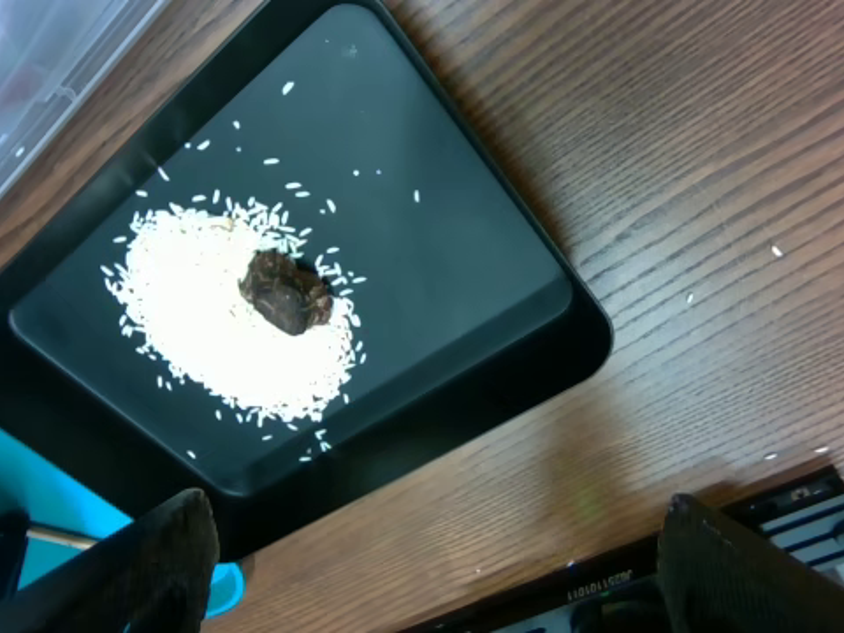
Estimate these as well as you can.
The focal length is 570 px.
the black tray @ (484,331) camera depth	28.5 cm
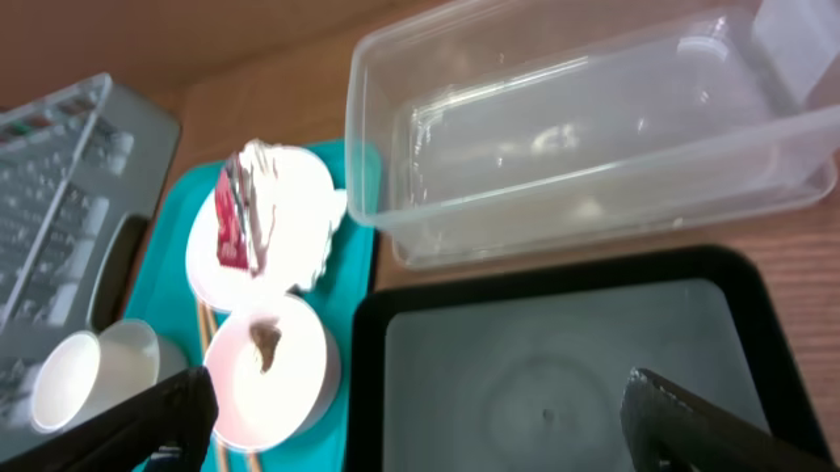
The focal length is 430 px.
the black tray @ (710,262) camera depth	27.1 cm
